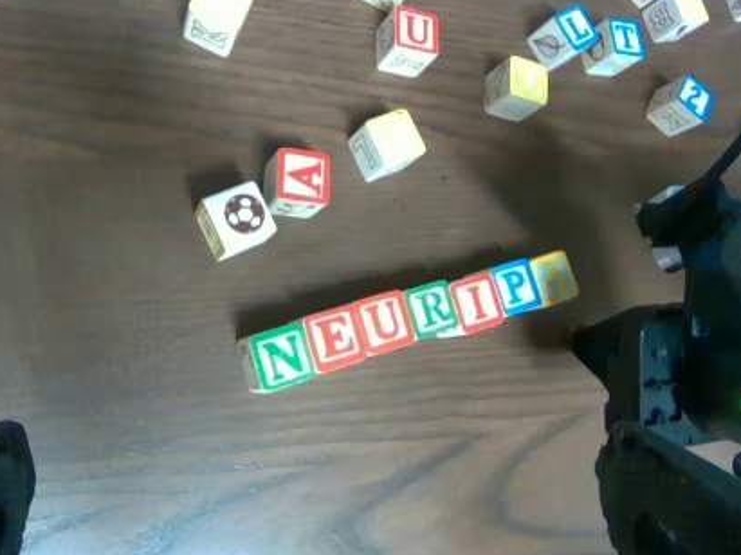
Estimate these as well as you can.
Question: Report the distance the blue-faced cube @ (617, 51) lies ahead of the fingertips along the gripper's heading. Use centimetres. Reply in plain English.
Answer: In the pointing direction, the distance still to close between the jaws and the blue-faced cube @ (617, 51) is 37.4 cm.

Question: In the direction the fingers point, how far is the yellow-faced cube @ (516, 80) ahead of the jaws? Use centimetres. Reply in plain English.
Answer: For the fingertips to be even with the yellow-faced cube @ (516, 80), the arm must advance 32.4 cm.

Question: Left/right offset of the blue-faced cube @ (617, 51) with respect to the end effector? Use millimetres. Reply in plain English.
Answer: Lining my fingers up with the blue-faced cube @ (617, 51) takes a sideways move of 223 mm right.

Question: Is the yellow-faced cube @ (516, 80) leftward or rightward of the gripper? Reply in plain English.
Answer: In this image, the yellow-faced cube @ (516, 80) sits on the gripper's right.

